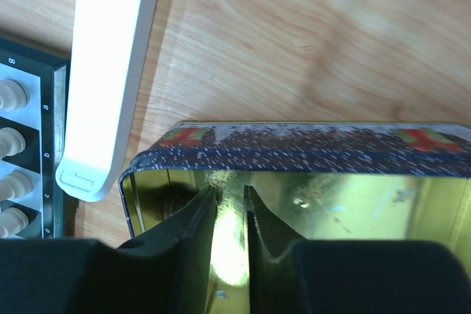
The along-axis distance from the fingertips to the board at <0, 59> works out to 0.054 metres.
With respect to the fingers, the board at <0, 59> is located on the left.
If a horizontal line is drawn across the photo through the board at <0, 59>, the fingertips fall below it.
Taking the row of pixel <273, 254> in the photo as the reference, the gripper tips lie above it.
